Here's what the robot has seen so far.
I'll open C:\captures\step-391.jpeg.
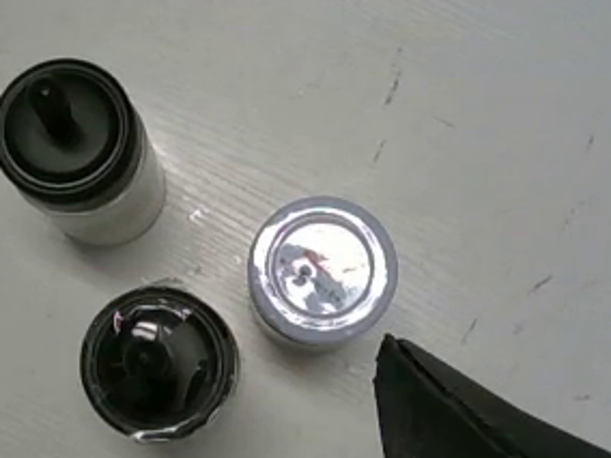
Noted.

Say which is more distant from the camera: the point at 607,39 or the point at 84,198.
The point at 607,39.
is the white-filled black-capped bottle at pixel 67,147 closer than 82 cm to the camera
Yep.
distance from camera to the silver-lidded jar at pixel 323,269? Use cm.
35.0 cm.
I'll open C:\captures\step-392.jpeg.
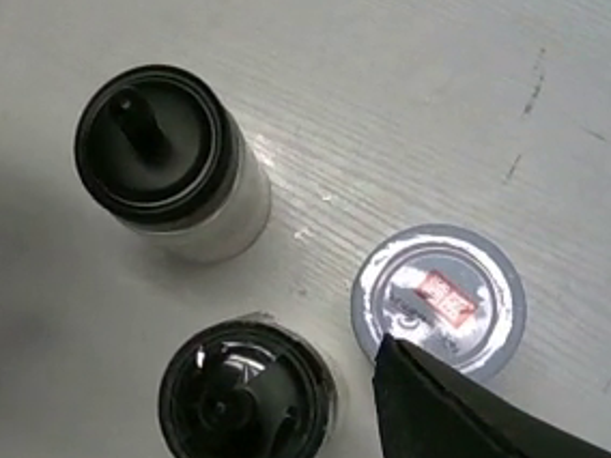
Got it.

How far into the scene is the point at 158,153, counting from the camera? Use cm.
31.4 cm.
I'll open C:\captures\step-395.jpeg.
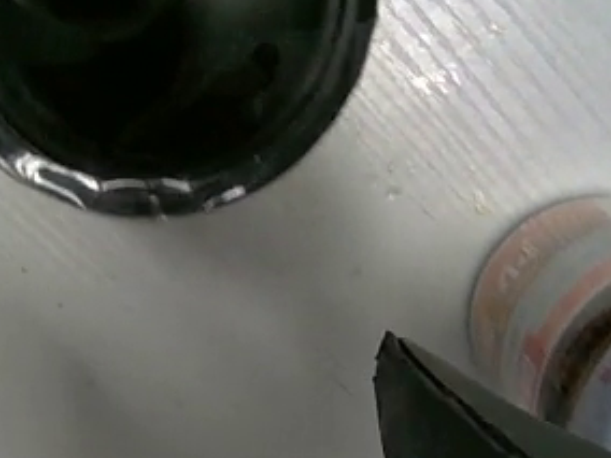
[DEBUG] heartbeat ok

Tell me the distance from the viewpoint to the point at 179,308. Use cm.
23.0 cm.
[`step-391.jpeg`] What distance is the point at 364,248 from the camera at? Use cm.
35.2 cm.
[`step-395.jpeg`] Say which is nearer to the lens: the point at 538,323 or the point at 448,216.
The point at 538,323.
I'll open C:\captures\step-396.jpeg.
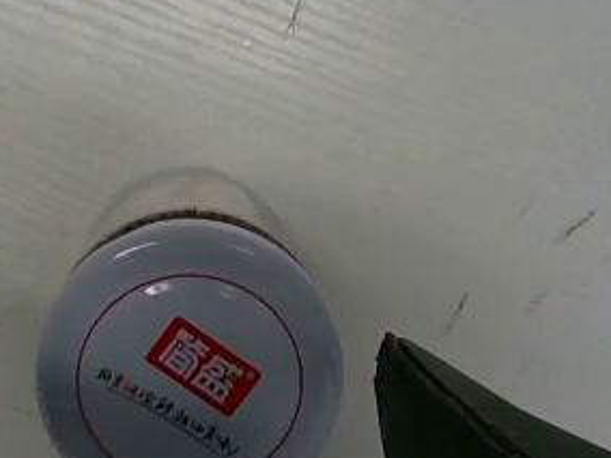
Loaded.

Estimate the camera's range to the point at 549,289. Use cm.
27.2 cm.
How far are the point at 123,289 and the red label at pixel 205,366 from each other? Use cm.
2.2 cm.
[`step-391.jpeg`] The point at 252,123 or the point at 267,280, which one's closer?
The point at 267,280.
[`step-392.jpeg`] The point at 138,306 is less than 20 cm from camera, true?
Nope.
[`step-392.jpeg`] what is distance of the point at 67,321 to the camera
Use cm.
42.0 cm.
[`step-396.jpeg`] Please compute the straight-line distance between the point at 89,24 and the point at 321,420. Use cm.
13.7 cm.
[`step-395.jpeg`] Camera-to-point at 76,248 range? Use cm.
22.6 cm.
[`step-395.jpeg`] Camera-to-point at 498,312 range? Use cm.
20.4 cm.
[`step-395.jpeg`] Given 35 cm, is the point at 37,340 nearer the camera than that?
Yep.
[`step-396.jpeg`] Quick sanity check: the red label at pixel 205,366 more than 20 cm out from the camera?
Nope.
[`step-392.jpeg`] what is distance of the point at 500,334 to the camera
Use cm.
30.6 cm.
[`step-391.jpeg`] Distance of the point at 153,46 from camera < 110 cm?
Yep.
